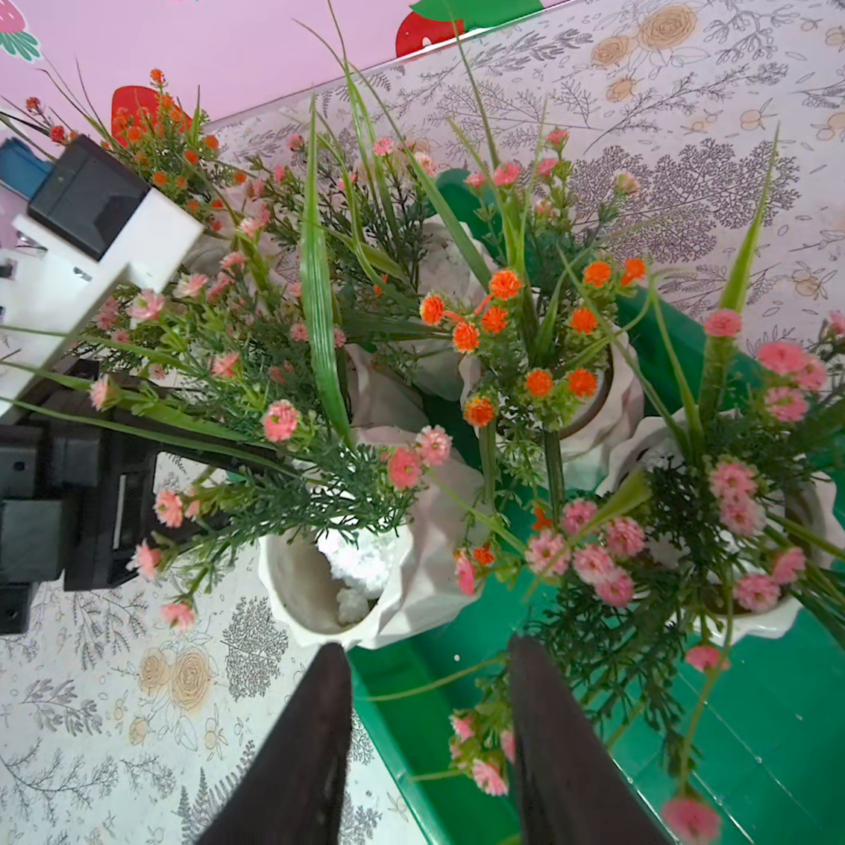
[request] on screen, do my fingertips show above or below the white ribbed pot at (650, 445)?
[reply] below
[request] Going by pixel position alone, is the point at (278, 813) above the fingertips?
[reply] no
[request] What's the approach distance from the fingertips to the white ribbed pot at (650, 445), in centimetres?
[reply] 12.6
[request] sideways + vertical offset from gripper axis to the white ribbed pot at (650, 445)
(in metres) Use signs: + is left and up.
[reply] [-0.098, -0.032]
